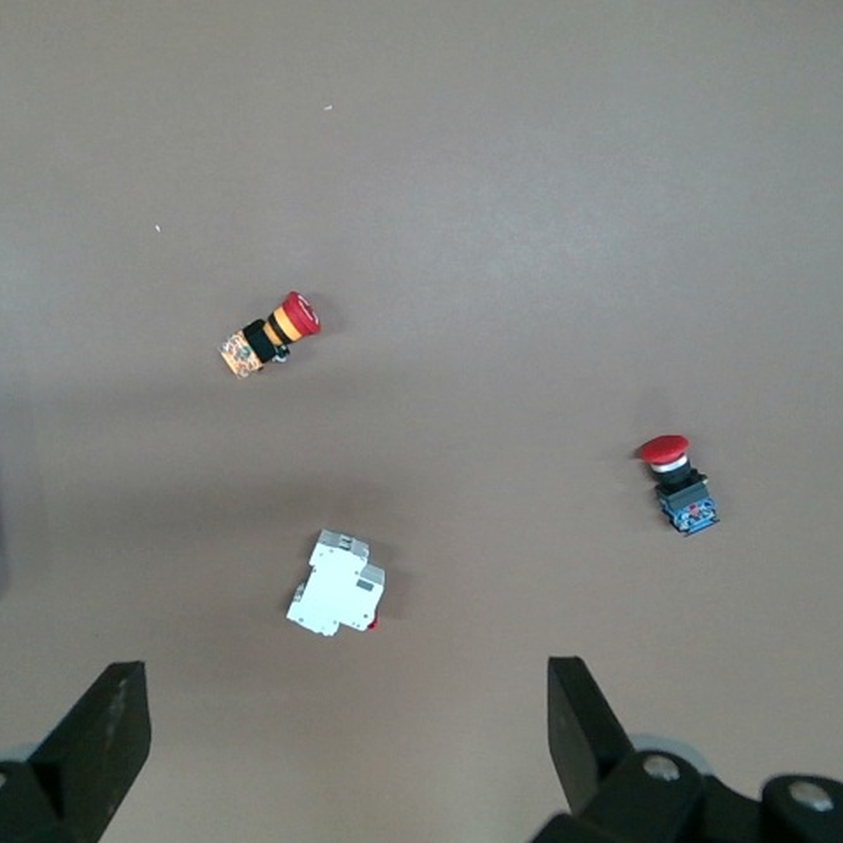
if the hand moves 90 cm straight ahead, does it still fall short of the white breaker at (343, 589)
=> no
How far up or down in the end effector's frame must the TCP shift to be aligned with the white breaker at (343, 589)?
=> You'd move 12.3 cm down.
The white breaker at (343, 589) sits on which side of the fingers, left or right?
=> Confirmed: left.
